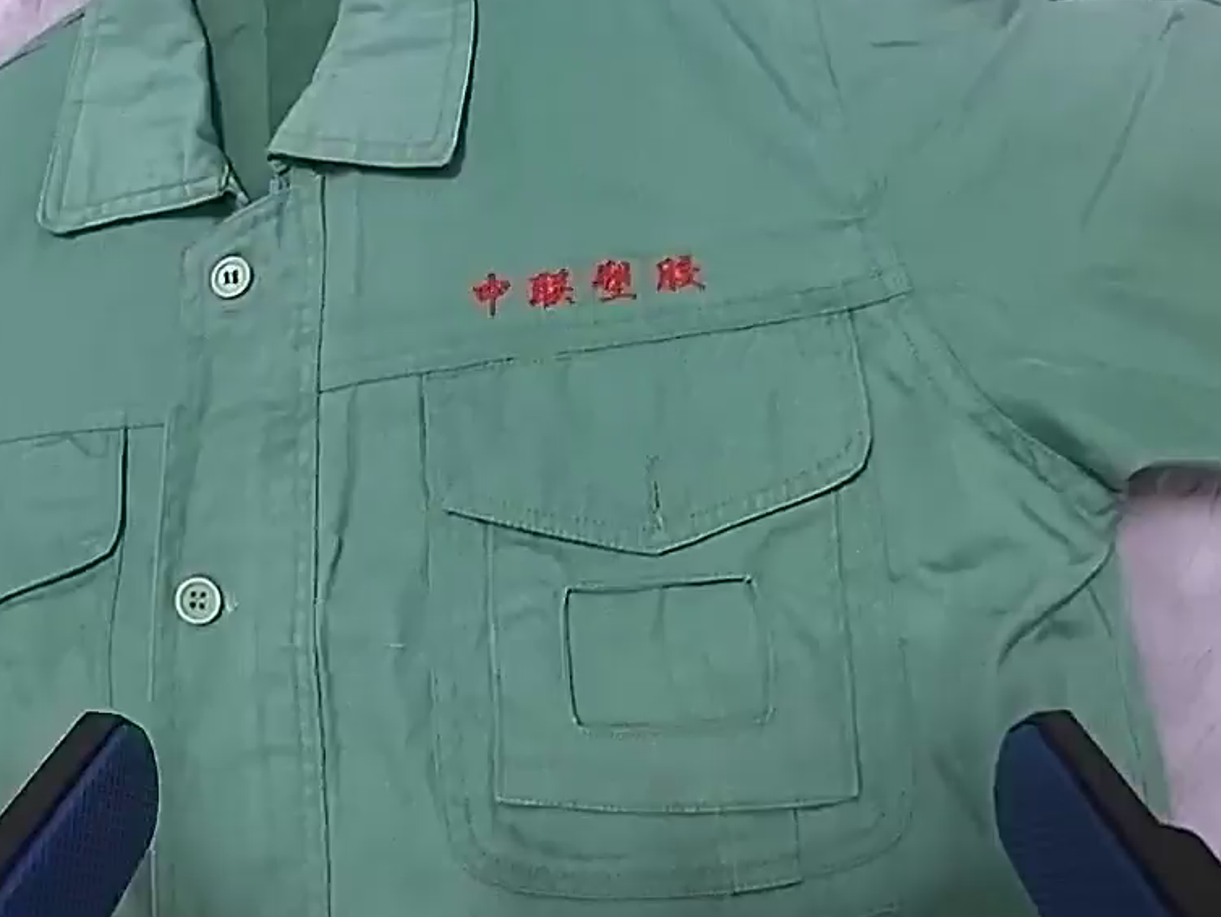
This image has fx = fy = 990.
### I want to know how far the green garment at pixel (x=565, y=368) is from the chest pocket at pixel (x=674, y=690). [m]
About 0.103 m.

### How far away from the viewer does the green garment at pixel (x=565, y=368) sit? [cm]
30.5 cm, roughly.

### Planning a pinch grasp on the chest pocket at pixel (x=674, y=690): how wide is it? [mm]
132 mm, roughly.

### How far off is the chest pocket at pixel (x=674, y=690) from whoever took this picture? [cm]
Maybe 27.1 cm.

